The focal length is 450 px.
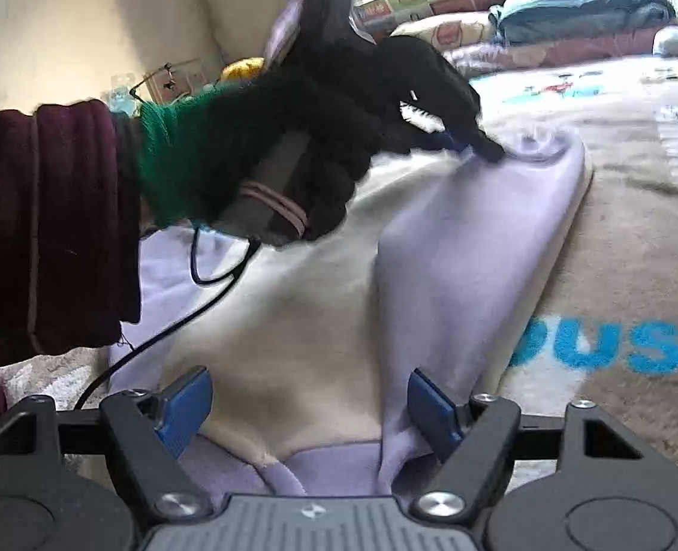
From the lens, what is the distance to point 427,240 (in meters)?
0.230

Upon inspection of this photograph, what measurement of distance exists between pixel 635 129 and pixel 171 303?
0.452 meters

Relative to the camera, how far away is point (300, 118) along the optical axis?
227mm

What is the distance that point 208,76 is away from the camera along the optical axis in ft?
7.256

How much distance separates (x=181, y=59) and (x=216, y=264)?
2.173 m

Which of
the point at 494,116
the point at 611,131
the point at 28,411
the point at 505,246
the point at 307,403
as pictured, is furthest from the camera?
the point at 494,116

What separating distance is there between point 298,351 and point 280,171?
0.300 ft

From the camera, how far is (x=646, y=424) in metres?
0.111

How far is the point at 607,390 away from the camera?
0.131m

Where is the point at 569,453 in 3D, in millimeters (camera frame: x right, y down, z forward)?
(42, 32, 69)

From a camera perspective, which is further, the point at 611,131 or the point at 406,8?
the point at 406,8

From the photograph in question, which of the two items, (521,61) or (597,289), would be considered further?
(521,61)

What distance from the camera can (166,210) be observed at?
0.222 metres

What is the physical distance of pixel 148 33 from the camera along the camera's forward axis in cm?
190.6

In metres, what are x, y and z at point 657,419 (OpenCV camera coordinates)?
(0.102, 0.045, 0.111)

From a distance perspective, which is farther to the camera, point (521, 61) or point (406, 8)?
point (406, 8)

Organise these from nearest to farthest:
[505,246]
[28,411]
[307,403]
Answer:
[28,411], [307,403], [505,246]

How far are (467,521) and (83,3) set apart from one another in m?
2.420

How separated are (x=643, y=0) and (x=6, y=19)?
2.402 meters

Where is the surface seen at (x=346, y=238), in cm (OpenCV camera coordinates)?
(0.5, -2.5, 30.7)

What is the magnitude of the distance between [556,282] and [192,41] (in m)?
2.460

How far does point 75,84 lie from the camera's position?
1.650 m

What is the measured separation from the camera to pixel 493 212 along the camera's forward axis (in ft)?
0.771
